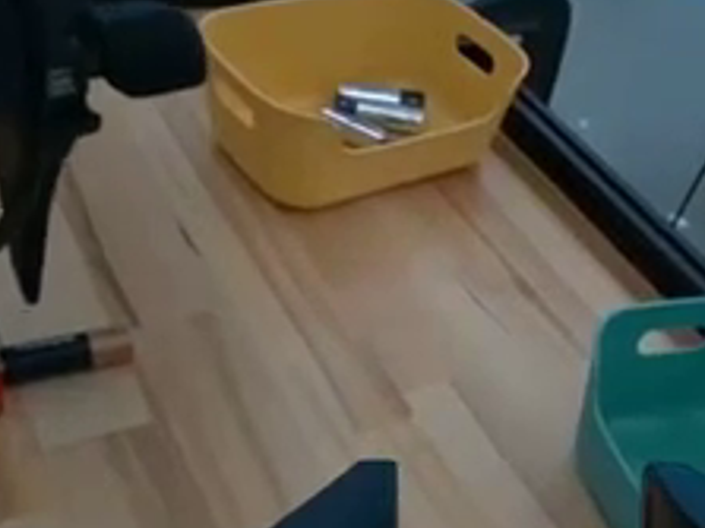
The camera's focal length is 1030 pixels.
Seen from the camera, the spot at pixel (x=210, y=93) lies at a depth of 51.1cm.
The range from the camera to the spot at pixel (x=396, y=453) is 39.1cm.
The distance of the spot at pixel (x=396, y=453) from the spot at pixel (x=456, y=333) is about 7.7cm.
The photo places the spot at pixel (x=485, y=406) at a depth of 41.7cm.
The spot at pixel (x=131, y=257) sits 45.6cm from the camera.
From the spot at pixel (x=210, y=93) to the spot at pixel (x=131, y=257) it is 10.1cm.
The spot at pixel (x=39, y=428) is at a depth of 37.5cm.
When the spot at pixel (x=456, y=333) and the spot at pixel (x=42, y=159) are compared by camera distance, the farther is the spot at pixel (x=456, y=333).
